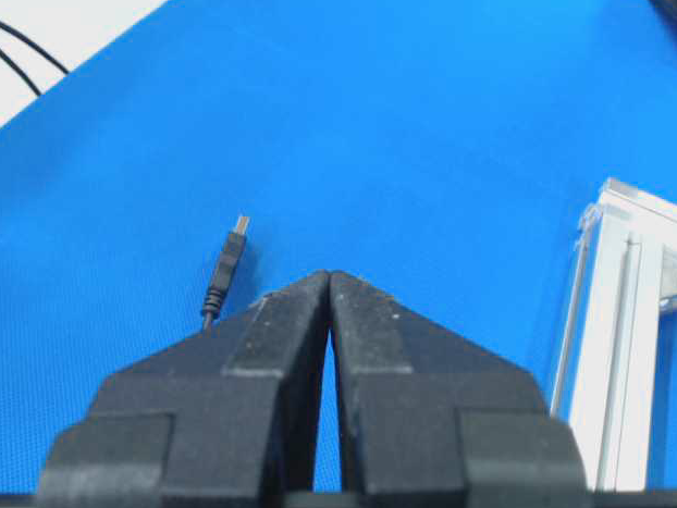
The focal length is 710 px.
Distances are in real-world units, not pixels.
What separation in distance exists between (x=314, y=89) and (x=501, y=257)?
11.9 centimetres

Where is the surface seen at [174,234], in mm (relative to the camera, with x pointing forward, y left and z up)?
(287, 66, 8)

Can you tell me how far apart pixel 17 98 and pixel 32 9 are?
73 millimetres

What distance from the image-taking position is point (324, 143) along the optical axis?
1.079 feet

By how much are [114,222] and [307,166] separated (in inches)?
3.46

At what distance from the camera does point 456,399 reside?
7.5cm

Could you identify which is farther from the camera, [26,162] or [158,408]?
[26,162]

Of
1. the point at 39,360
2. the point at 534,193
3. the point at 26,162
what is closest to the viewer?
the point at 39,360

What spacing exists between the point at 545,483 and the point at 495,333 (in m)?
0.224

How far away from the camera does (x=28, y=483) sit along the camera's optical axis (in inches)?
8.45

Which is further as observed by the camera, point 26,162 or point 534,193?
point 534,193

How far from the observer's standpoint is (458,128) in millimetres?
344

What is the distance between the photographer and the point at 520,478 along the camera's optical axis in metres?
0.065

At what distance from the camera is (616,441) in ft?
0.746

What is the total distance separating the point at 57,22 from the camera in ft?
1.245

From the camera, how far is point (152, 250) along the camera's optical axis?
0.280 m

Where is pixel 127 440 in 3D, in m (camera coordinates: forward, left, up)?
(0.068, 0.020, -0.018)

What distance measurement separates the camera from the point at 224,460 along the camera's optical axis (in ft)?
0.217

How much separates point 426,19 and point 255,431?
0.342 metres

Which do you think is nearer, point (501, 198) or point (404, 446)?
point (404, 446)

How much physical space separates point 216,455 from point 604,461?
0.616 feet

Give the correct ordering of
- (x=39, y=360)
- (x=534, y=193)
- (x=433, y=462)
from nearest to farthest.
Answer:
1. (x=433, y=462)
2. (x=39, y=360)
3. (x=534, y=193)

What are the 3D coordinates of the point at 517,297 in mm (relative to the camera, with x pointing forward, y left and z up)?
(298, -75, -18)
